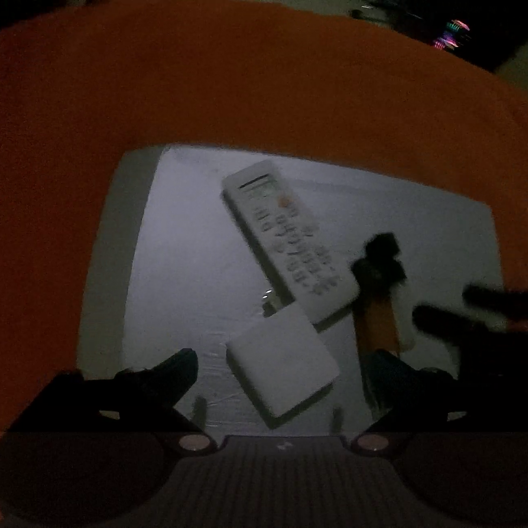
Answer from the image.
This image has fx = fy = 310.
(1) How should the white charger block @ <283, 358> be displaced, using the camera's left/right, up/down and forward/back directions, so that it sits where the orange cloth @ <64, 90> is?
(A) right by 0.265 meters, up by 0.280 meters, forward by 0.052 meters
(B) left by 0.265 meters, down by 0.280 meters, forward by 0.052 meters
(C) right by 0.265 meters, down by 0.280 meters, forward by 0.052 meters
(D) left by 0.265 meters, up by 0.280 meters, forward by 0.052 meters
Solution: D
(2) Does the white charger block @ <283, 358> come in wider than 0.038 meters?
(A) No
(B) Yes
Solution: B
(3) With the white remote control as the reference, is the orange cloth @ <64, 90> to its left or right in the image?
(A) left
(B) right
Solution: A
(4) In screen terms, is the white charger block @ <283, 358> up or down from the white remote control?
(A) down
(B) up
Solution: A
